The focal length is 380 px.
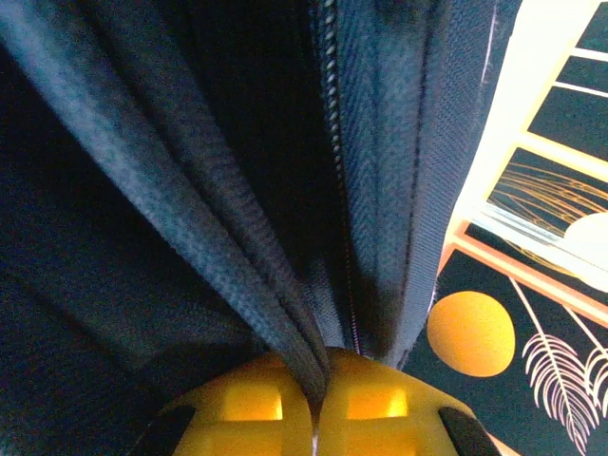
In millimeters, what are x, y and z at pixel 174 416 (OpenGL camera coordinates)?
(-21, -31, -62)

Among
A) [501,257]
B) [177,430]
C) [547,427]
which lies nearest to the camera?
[177,430]

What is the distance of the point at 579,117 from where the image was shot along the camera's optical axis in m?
0.557

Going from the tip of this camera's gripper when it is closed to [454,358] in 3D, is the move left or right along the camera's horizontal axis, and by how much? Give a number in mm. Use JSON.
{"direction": "right", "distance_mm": 319}

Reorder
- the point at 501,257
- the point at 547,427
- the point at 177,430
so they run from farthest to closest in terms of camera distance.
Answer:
the point at 501,257 > the point at 547,427 > the point at 177,430

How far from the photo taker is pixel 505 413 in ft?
2.395

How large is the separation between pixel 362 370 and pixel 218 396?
0.095 feet

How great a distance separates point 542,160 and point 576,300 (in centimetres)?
33.5

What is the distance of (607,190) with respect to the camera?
635 mm

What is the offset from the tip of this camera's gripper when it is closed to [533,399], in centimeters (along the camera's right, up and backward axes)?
(45.3, -29.9, -63.7)

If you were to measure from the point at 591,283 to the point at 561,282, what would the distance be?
0.055m

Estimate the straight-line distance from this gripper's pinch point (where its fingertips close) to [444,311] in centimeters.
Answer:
80.8

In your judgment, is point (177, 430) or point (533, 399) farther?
point (533, 399)

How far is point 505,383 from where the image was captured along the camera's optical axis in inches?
29.56

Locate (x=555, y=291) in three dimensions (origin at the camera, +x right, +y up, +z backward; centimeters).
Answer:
(54.5, -13.1, -80.2)

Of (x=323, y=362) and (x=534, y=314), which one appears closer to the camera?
(x=323, y=362)

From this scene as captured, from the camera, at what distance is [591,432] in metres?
0.693

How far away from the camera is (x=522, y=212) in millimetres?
818

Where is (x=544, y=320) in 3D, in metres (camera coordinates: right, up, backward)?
(0.511, -0.190, -0.784)

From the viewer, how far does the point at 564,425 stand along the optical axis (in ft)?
2.314

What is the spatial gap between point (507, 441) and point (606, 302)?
13.95 inches

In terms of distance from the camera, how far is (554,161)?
65.3 cm

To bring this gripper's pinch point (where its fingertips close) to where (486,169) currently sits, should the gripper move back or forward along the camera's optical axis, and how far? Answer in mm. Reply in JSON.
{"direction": "forward", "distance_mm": 680}

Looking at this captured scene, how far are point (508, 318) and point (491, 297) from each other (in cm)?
5.3

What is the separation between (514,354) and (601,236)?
11.42 inches

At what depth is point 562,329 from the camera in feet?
2.530

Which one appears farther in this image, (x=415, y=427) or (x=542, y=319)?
(x=542, y=319)
